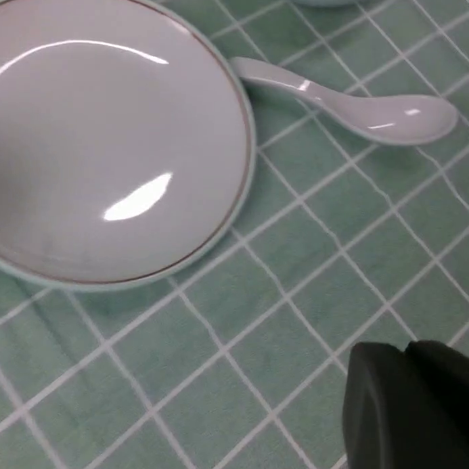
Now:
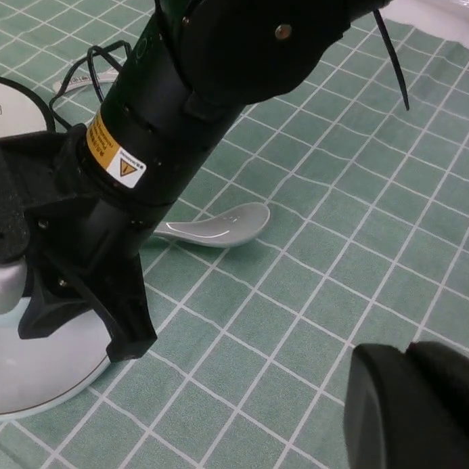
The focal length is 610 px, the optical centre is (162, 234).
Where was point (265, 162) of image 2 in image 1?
[450, 45]
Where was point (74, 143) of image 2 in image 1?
moved
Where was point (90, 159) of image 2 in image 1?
moved
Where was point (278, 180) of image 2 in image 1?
[459, 75]
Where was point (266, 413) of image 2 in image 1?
hidden
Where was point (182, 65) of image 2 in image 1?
moved
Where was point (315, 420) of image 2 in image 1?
hidden
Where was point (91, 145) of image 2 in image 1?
moved
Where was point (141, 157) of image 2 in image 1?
moved
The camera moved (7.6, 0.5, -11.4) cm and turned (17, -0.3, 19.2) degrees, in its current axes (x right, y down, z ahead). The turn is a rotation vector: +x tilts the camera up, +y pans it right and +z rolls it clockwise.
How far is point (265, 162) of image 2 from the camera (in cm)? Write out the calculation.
In image 1: (450, 45)
Lens distortion: small
Without the rotation = (450, 45) rotated by (-17, 0.3, -19.2) degrees = (391, 150)
Parallax in x = 391 - 265 = 126 px
Pixels from centre = 391 - 162 = 229 px
Depth = (focal length * move right - pixels from centre * move ahead) / parallax = (610 * 7.6 - 229 * (-11.4)) / 126 = (4636 - (-2610.6)) / 126 = 7246.6 / 126 = 57.5 cm
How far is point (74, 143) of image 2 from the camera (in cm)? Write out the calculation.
In image 1: it moved, so can't triangulate
Depth: about 31.8 cm
